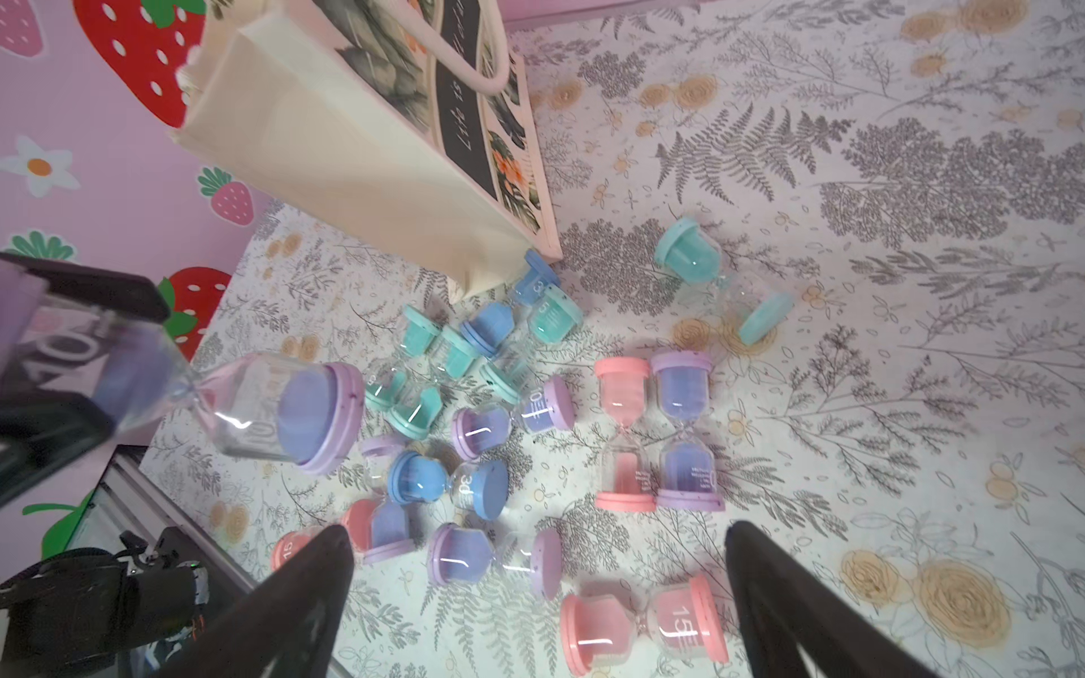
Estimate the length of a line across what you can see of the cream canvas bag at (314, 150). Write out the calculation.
Real size ≈ 30.8 cm
Edge pixels: (191, 150), (538, 150)
Size in pixels = 538 − 191 = 347 px
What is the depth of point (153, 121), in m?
0.55
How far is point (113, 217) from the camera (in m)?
0.54
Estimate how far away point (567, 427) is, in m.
0.31
